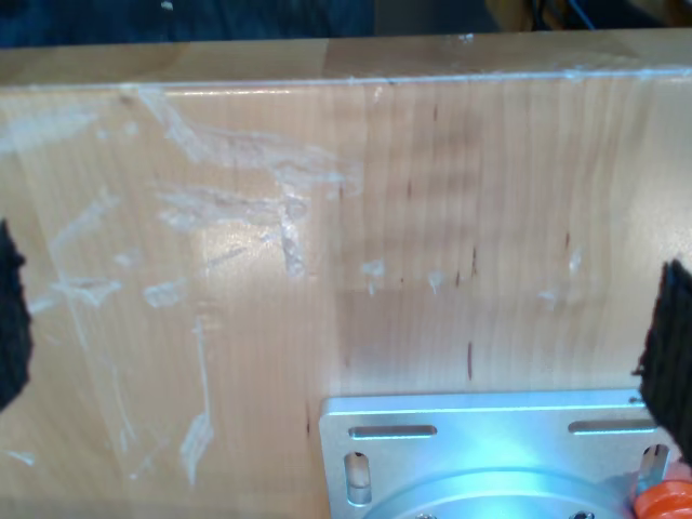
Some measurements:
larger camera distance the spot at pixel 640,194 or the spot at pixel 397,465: The spot at pixel 397,465.
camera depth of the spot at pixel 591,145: 18.1cm.
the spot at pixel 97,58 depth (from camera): 19.0cm.
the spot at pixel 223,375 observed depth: 22.9cm.
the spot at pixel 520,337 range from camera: 21.7cm.
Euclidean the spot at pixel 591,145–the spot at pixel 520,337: 6.8cm.
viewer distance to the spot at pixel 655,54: 17.6cm.
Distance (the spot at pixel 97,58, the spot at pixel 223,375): 10.9cm.
